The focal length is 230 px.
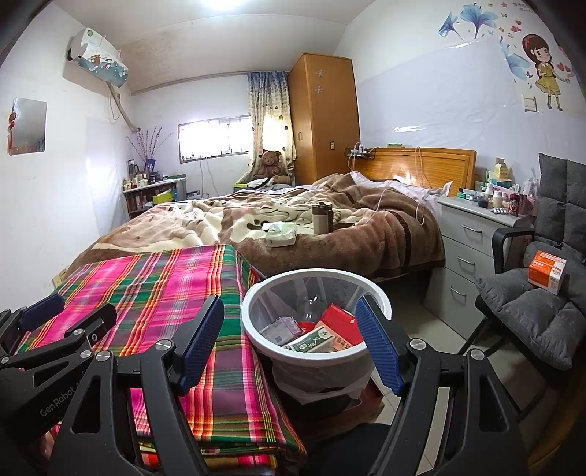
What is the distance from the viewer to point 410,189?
107.5 centimetres

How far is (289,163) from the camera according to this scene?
2.770 metres

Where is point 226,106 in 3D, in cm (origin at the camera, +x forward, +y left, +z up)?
(244.6, 78.1, 175.9)

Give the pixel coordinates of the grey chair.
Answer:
(531, 304)

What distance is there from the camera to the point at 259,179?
2656 millimetres

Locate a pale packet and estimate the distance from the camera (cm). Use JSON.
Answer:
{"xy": [279, 327], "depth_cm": 32.3}

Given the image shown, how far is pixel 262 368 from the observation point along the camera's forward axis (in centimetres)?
27.5

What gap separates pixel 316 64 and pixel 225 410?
8.578 ft

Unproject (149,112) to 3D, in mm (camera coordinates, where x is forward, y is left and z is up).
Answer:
(2189, 1802, 1714)

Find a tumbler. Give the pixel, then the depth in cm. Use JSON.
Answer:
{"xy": [321, 218], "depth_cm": 86.3}

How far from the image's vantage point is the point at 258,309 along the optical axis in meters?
0.378

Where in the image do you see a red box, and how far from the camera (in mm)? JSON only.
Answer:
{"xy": [343, 322], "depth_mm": 335}

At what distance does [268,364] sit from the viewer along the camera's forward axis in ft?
0.913

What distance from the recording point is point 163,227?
1.052 meters

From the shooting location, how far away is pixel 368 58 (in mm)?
1551

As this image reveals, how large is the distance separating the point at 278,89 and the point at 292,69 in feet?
1.193

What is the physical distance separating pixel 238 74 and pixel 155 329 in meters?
3.112

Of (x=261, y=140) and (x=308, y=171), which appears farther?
(x=261, y=140)

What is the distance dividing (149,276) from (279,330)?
1.174ft

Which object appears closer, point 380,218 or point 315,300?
point 315,300

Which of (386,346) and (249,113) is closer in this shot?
(386,346)

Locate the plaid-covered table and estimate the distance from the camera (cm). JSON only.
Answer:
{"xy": [156, 285], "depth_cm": 42.5}

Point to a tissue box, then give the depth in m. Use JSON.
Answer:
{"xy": [279, 235], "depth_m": 0.782}
